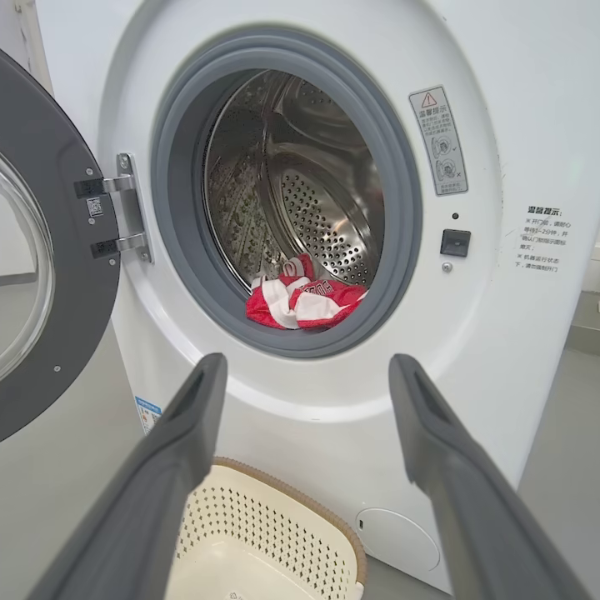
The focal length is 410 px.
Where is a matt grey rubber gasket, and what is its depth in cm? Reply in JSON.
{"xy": [252, 51], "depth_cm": 35.4}
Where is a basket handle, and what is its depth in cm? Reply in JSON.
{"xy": [112, 565], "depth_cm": 5.4}
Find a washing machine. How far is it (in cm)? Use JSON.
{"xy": [382, 136], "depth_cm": 32.9}
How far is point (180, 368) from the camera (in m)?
0.585
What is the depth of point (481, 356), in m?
0.346
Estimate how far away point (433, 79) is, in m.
0.296
